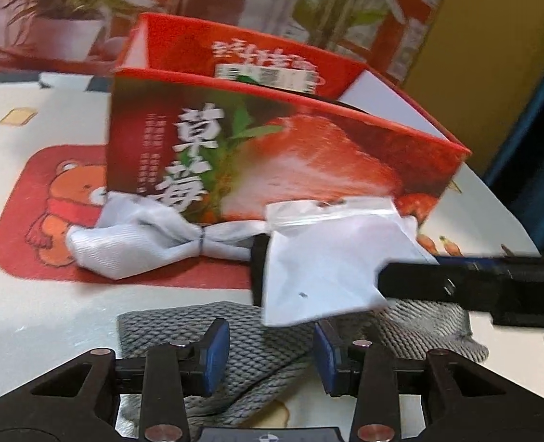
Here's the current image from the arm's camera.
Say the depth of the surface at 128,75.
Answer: In camera coordinates, the surface at 128,75 has a depth of 19.1 centimetres.
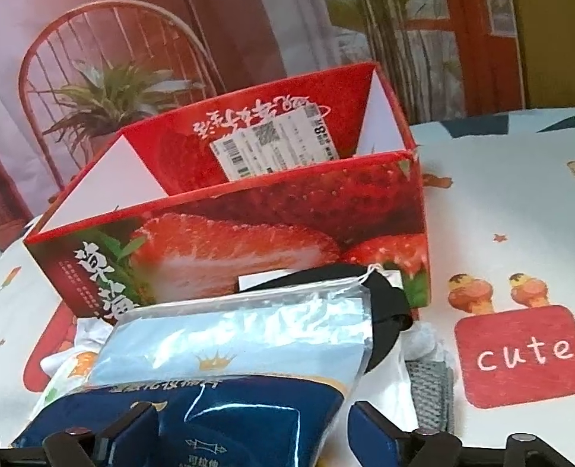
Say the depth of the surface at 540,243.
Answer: In camera coordinates, the surface at 540,243 has a depth of 34.2 centimetres.
